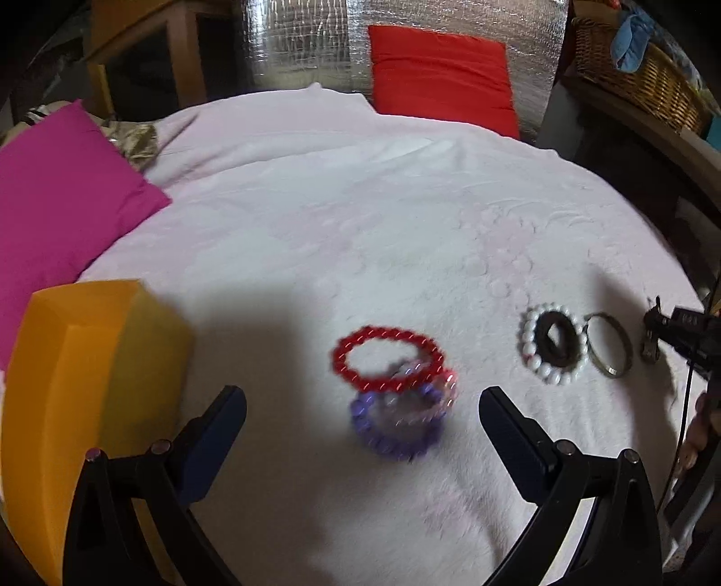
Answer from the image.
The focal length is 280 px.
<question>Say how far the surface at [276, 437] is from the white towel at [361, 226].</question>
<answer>It comes to 18.2 cm.</answer>
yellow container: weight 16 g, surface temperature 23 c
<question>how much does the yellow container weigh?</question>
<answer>16 g</answer>
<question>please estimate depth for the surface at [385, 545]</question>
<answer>Close to 10.2 cm.</answer>
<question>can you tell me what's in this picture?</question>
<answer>a robot gripper is over a pale cloth with several beaded bracelets on it, with a yellow container on the left and a couple of bright cushions around the edges.</answer>
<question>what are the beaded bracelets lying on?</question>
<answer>a pale cloth</answer>
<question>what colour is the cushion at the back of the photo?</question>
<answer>the cushion at the back is red.</answer>
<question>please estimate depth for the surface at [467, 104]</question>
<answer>The camera is 50.3 cm from the surface at [467, 104].</answer>
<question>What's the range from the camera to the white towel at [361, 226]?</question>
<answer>The camera is 23.7 cm from the white towel at [361, 226].</answer>
